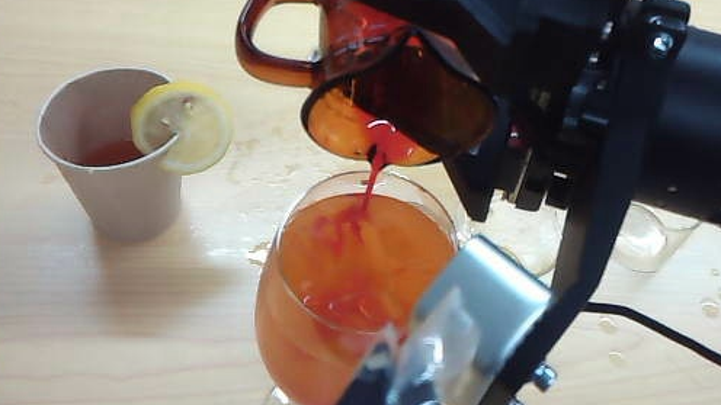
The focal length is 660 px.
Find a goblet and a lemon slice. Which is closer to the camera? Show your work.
Goblet: at (346, 266), depth ≈ 23.8 cm
Lemon slice: at (186, 124), depth ≈ 36.8 cm
Comparison: 23.8 < 36.8
Closer: goblet
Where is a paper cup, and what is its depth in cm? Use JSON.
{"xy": [105, 151], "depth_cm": 41.5}
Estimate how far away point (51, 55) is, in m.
0.498
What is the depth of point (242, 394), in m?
0.373
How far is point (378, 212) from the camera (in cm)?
25.7
